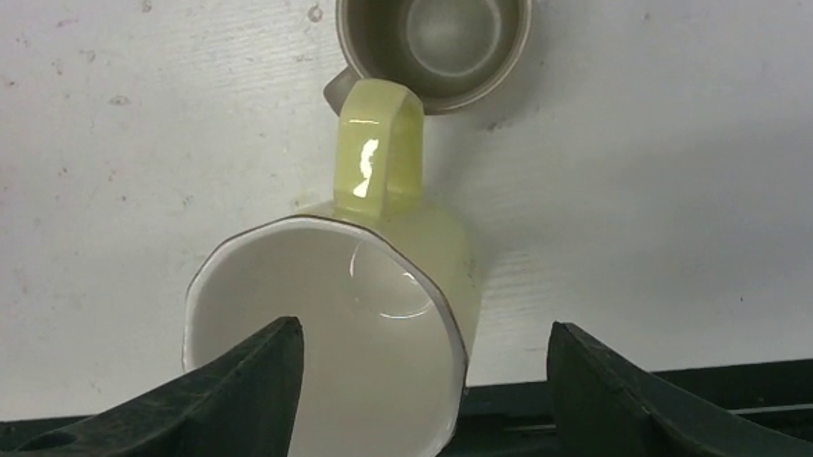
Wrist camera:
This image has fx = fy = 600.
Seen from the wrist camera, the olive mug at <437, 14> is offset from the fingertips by 4mm right.
